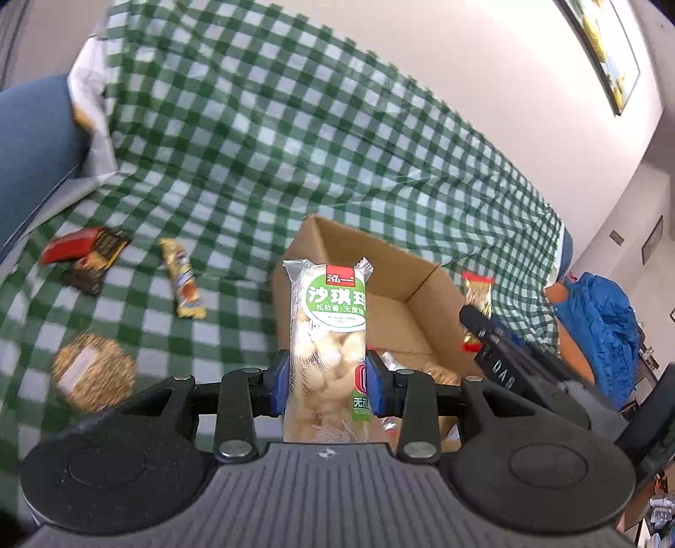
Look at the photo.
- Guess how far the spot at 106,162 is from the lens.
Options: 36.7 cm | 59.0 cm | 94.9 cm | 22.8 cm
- 36.7 cm
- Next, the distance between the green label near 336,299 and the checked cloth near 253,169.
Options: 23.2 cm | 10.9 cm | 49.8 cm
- 49.8 cm
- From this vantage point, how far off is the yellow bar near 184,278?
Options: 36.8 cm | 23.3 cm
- 36.8 cm
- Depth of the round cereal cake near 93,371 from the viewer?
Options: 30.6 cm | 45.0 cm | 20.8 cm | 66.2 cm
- 20.8 cm
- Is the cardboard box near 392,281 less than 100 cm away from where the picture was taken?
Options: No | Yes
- Yes
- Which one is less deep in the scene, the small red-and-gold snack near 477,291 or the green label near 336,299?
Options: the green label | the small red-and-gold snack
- the green label
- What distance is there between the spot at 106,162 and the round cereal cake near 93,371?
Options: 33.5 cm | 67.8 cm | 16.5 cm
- 33.5 cm
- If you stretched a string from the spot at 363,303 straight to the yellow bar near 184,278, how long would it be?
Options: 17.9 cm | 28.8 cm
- 28.8 cm
